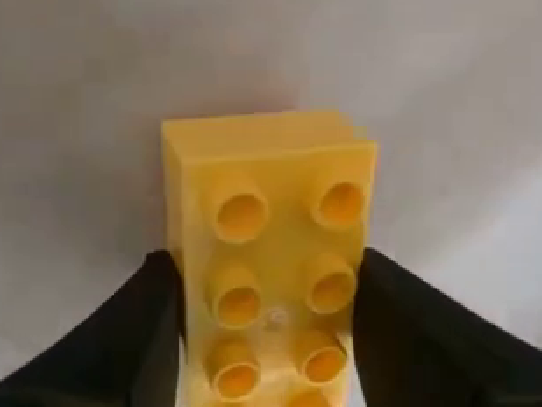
Camera-to-yellow brick located at [272, 281] range, in cm? 9.7
Would you say the spot at pixel [534, 239] is behind the spot at pixel [285, 165], depth-wise, from the camera's view? yes
The spot at pixel [106, 21] from the yellow brick located at [272, 281], distance, in cm? 5.1
What's the depth of the spot at pixel [437, 125] in this frame, in cm? 13.6
For this photo, is the spot at pixel [109, 228] or the spot at pixel [188, 167] closer to the camera? spot at pixel [188, 167]
From this vantage point, how far off is the spot at pixel [106, 21], in cm? 9.0
Give an estimate of the distance between the spot at pixel [285, 165] and the spot at pixel [188, 167]. Use cm. 1.5
How far does the camera sit from the spot at pixel [272, 72], in cm? 10.9
